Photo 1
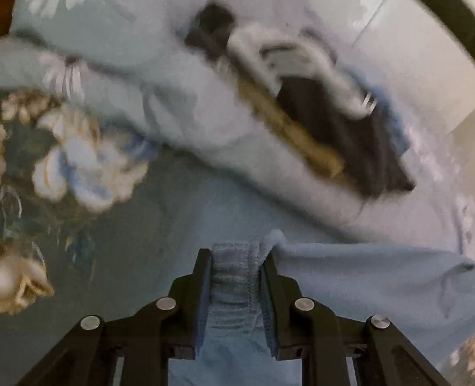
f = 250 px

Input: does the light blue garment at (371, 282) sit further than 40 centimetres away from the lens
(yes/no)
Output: No
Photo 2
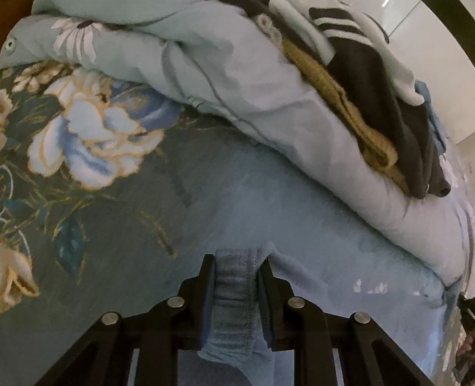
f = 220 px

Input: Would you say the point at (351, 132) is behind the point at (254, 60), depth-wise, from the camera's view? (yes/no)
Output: Yes
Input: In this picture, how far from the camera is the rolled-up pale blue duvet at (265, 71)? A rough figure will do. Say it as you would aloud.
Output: Eighteen centimetres
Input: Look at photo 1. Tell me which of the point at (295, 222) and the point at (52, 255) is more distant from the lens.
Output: The point at (295, 222)
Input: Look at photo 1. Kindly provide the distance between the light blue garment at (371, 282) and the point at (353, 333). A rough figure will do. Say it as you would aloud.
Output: Fifteen centimetres
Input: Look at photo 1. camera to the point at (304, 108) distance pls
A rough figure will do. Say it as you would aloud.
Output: Thirty-three centimetres
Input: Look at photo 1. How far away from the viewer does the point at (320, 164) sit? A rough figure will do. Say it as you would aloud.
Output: Thirty-four centimetres
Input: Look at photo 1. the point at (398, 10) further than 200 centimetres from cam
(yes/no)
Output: No
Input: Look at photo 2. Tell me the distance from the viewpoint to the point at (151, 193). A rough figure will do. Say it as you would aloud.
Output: Eighteen centimetres
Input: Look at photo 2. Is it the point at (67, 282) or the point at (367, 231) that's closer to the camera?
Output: The point at (67, 282)
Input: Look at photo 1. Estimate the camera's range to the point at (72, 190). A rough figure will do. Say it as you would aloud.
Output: Twenty-six centimetres
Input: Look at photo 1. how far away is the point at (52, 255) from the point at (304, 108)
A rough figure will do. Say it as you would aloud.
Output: Thirty-six centimetres
